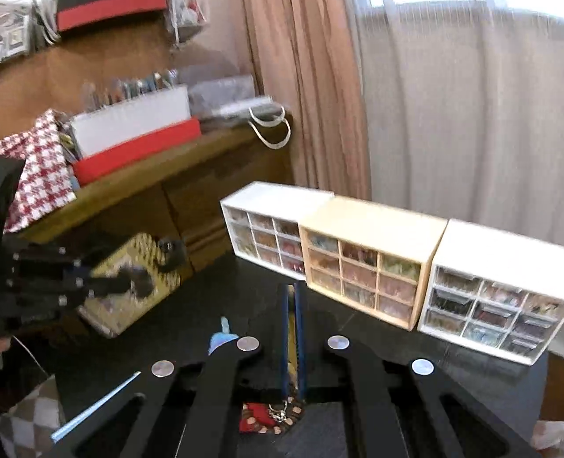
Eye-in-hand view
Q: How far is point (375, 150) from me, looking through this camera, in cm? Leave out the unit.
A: 84.8
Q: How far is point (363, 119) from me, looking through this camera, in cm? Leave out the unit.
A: 76.9
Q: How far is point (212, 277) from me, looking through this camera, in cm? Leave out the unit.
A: 49.0
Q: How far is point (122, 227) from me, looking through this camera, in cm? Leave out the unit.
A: 49.9
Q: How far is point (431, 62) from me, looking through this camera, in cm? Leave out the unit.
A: 56.2
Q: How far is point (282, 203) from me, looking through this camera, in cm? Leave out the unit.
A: 43.6
